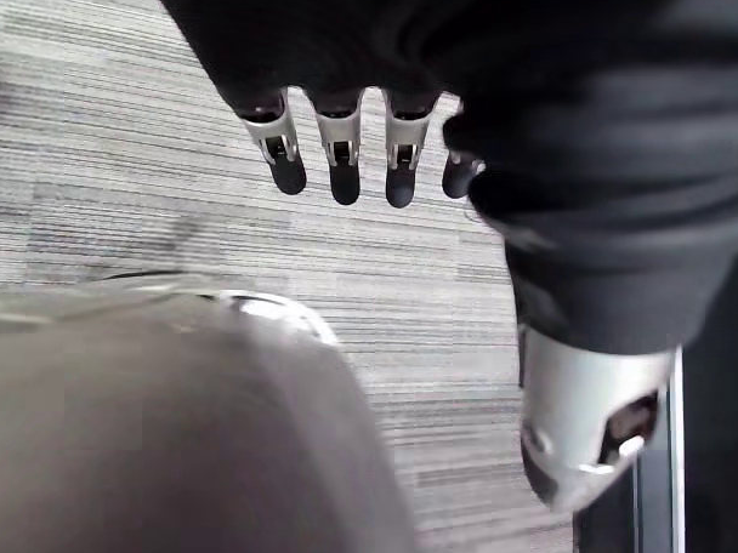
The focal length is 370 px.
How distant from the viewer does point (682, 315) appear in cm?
6.4

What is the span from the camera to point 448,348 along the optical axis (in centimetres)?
63.5

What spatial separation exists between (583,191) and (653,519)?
0.721 m

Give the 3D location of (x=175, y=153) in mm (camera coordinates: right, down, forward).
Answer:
(-283, -180, 560)

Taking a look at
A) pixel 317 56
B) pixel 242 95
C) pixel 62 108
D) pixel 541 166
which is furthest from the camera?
pixel 62 108

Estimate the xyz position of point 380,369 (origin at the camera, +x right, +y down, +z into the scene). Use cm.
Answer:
(2.0, 15.4, 60.3)

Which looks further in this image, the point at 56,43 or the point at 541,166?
the point at 56,43

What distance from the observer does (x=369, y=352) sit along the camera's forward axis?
60.2 cm

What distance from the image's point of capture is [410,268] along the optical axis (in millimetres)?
638

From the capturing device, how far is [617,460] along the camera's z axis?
0.085m

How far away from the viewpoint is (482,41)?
54 mm

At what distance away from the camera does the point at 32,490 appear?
6.01 inches

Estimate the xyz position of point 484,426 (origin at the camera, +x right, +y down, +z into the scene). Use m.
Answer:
(0.204, 0.264, 0.632)

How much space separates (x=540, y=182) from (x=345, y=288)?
55.0 centimetres

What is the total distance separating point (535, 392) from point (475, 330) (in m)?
0.590

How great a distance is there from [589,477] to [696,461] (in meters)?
0.701

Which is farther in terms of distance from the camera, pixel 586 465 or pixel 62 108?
pixel 62 108

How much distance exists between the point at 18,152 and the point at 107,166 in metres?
0.104

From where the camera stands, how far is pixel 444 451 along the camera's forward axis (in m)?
0.611

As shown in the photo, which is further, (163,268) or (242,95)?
(163,268)

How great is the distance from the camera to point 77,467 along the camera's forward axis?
164 mm

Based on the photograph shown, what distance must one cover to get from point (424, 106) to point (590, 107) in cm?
8.6

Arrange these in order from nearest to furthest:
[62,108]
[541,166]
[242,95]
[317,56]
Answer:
[541,166] < [317,56] < [242,95] < [62,108]
